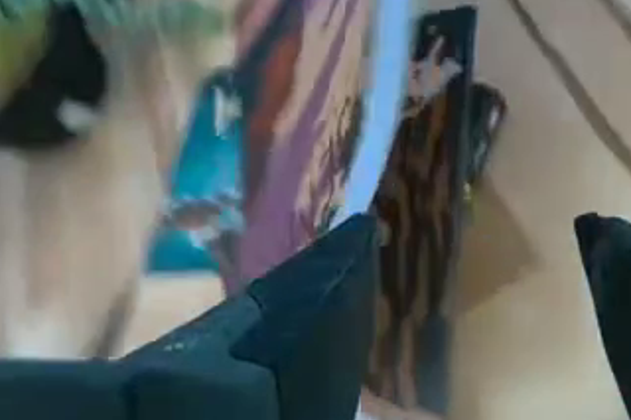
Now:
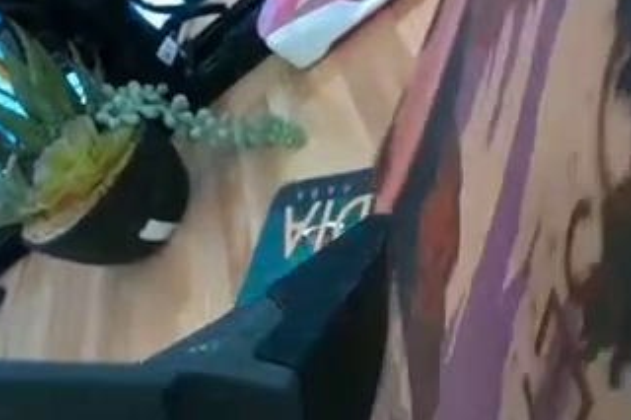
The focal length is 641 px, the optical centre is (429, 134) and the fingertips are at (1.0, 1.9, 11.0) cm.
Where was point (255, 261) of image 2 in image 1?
[185, 143]
